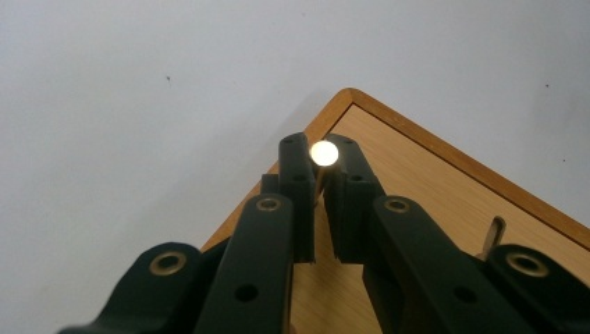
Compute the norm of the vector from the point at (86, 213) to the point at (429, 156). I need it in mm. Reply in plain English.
Straight-line distance, the point at (86, 213) to the point at (429, 156): 138 millimeters.

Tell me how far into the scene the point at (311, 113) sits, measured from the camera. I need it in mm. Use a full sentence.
The photo places the point at (311, 113) at a depth of 159 millimeters.

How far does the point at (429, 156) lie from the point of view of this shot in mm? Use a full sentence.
Along the camera's viewing axis, the point at (429, 156) is 122 millimeters out.

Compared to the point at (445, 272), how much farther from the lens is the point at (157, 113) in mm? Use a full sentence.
How much farther the point at (157, 113) is than the point at (445, 272) from the camera: 87 millimeters.

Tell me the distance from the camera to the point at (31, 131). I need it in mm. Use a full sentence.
The z-distance from the camera to the point at (31, 131) is 126 millimeters.

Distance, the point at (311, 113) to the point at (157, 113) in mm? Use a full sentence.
The estimated distance from the point at (157, 113) to the point at (311, 113) is 75 millimeters.

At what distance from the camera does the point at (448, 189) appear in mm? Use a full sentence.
From the viewpoint of this photo, the point at (448, 189) is 117 millimeters away.

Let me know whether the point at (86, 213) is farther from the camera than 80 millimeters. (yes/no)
Yes

